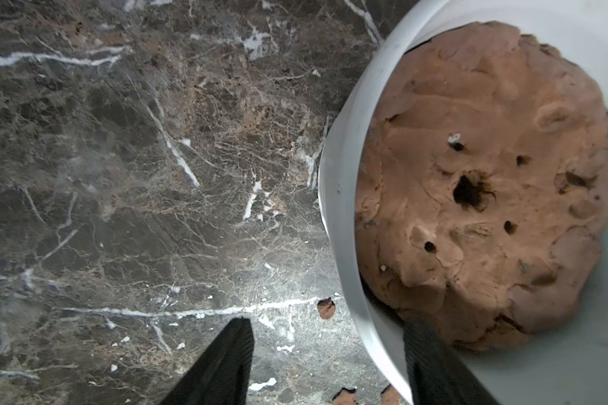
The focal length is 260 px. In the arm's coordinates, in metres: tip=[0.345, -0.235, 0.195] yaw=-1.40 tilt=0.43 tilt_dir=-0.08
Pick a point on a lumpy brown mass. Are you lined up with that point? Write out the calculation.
Lumpy brown mass: at (486, 195)
Spot straight below the gripper: (309, 221)
Offset right in the picture ≈ 0.097 m
Offset up in the picture ≈ 0.038 m
Picture right, in the arm's axes = (cos(yaw), sin(yaw)) = (cos(-1.40), sin(-1.40)) = (0.170, -0.985)
Picture up, in the arm's axes = (-sin(yaw), cos(yaw)) = (0.985, 0.170)
Move = offset right × picture right + offset up × picture up = 0.097 × (0.170, -0.985) + 0.038 × (0.985, 0.170) = (0.054, -0.089) m
Goal = tip + move = (0.345, -0.235) + (0.054, -0.089) = (0.399, -0.324) m
Length of the move = √(0.054² + (-0.089)²) = 0.104 m
Lined up (within 0.02 m)? 0.104 ≥ 0.02, so no
